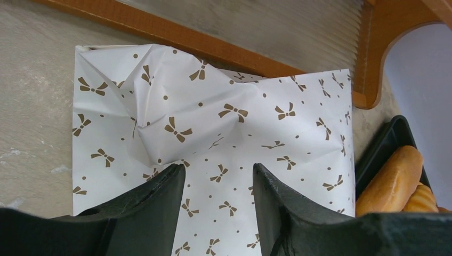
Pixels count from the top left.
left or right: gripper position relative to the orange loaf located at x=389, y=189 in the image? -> left
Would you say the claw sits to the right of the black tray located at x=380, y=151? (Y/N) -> N
